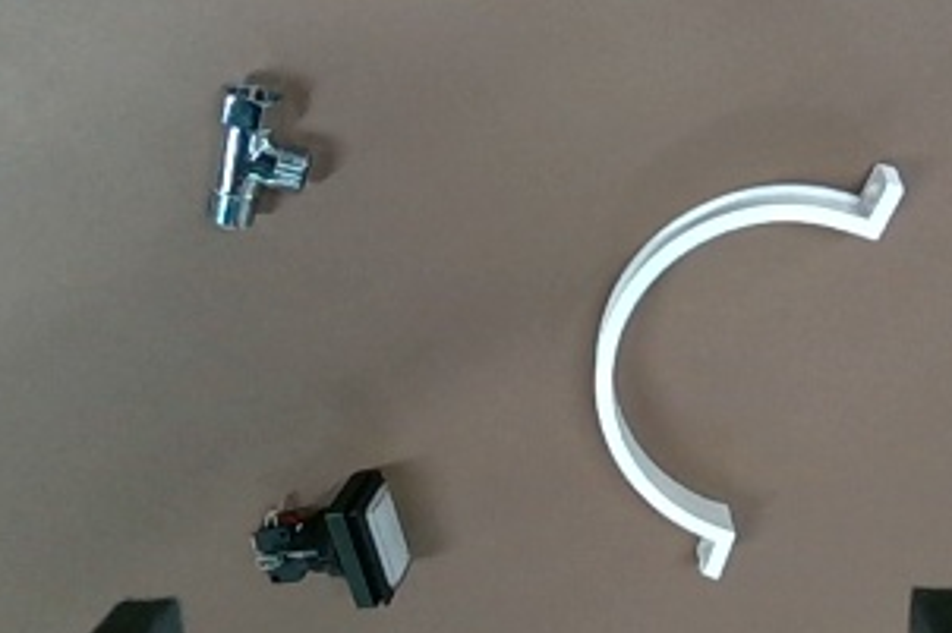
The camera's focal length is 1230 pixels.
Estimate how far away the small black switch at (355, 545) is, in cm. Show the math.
Real size ≈ 6.1 cm
Endpoints: (280, 582), (402, 523)
Size in the image = sqrt((402 - 280)^2 + (582 - 523)^2) = 136 px
Depth = focal length * real size / size in the image = 1230 * 6.1 / 136 = 55.2 cm
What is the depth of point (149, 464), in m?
0.539
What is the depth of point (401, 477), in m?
0.545
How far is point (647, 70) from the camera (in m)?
0.501
